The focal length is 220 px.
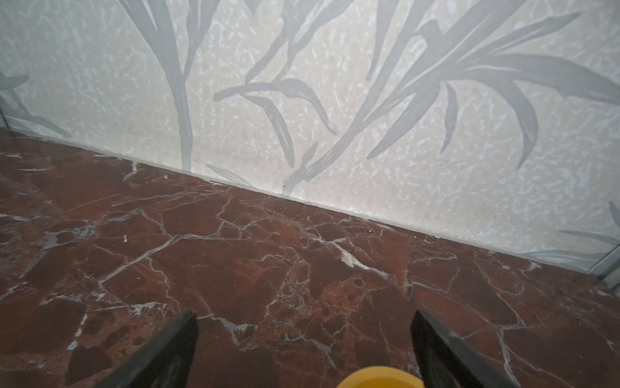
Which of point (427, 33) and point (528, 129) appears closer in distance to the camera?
point (427, 33)

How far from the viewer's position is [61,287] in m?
0.20

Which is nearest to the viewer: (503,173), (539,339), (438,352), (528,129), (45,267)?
(438,352)

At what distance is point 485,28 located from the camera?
11.12 inches

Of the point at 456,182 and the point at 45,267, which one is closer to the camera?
the point at 45,267

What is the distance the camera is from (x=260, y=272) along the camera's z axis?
257mm

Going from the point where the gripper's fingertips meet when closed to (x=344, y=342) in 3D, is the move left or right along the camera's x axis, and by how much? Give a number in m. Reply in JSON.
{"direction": "right", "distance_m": 0.042}

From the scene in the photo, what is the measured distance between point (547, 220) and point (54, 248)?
72.0 centimetres

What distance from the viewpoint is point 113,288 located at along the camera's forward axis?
212mm

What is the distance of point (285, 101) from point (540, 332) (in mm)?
444

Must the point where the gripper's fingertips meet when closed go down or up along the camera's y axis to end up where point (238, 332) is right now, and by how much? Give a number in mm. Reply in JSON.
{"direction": "down", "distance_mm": 68}

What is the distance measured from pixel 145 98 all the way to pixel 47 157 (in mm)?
178

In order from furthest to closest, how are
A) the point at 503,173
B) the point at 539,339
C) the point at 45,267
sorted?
1. the point at 503,173
2. the point at 539,339
3. the point at 45,267

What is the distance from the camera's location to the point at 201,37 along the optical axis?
1.086ft

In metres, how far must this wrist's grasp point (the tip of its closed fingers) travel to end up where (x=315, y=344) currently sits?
0.14

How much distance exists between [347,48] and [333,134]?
117 mm

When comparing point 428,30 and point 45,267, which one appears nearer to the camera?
point 45,267

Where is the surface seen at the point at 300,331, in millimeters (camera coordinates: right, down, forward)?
(-1, 123, 212)

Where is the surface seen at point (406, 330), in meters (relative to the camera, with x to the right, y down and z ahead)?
(0.111, 0.135, 0.233)

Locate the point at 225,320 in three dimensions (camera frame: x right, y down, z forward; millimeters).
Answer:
(-73, 111, 208)

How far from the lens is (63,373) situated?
0.16m

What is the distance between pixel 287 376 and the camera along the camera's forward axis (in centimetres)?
18.1

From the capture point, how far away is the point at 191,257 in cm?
25.6

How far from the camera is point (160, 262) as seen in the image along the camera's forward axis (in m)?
0.24

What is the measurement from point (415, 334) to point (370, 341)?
151 millimetres

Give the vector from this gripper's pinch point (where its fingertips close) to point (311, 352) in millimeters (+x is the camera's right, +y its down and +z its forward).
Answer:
(10, 83, 105)

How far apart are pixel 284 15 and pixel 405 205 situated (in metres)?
0.35
